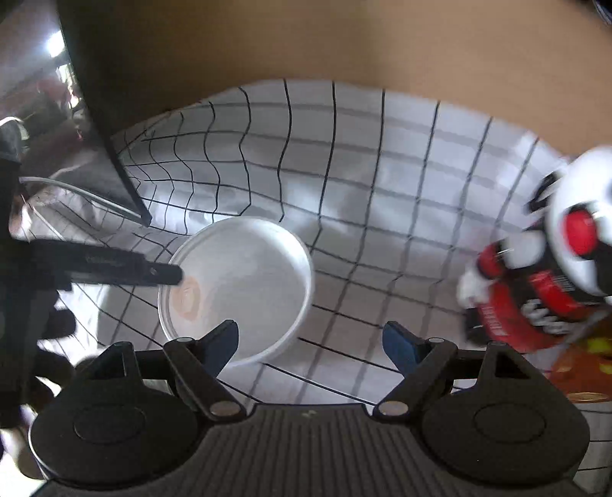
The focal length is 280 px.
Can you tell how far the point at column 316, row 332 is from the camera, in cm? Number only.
28.7
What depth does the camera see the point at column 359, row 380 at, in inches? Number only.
10.1
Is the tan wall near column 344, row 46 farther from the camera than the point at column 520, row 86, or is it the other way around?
tan wall near column 344, row 46
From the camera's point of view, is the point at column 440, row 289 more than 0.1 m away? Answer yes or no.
yes
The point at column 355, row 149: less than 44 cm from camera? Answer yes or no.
yes
